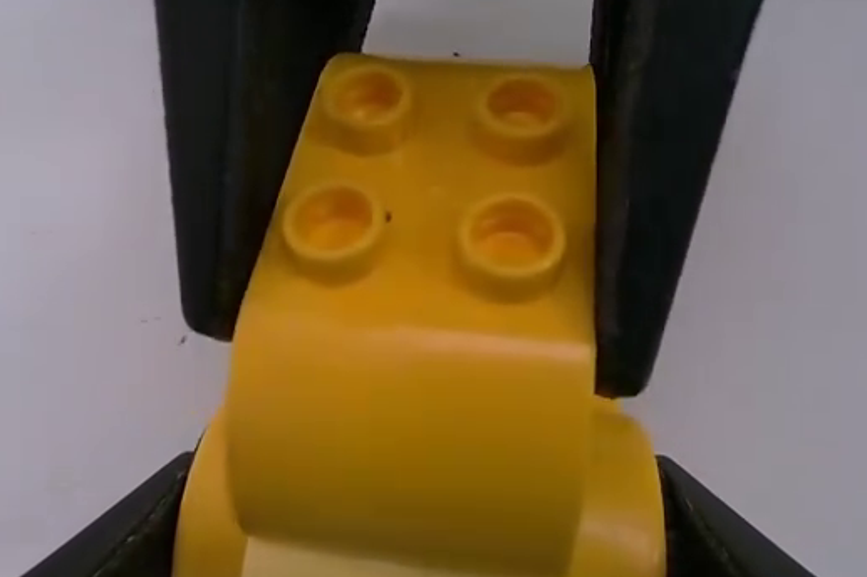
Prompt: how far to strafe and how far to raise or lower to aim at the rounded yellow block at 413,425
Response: left: 0.0 inches; up: 1.3 inches

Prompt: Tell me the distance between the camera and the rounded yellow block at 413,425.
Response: 2.3 inches

